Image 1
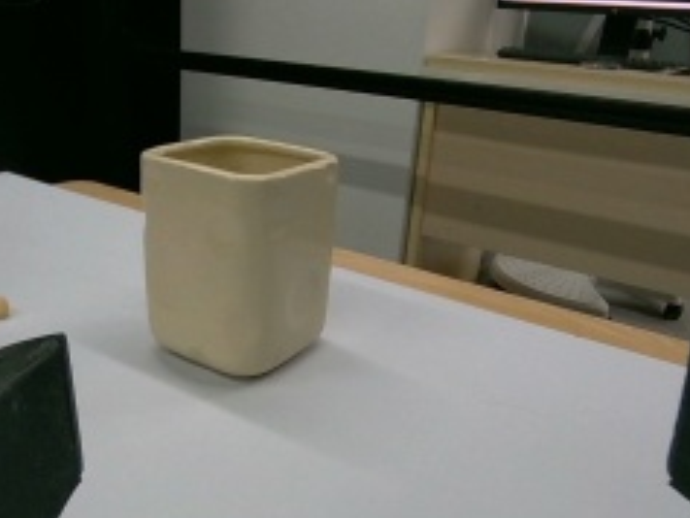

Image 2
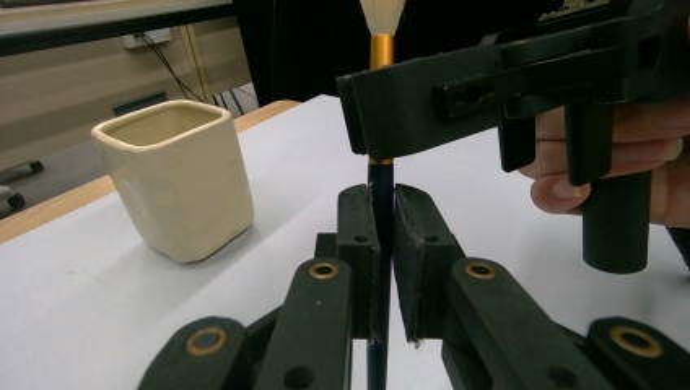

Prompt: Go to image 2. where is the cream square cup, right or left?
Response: left

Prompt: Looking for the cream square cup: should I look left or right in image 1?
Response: left

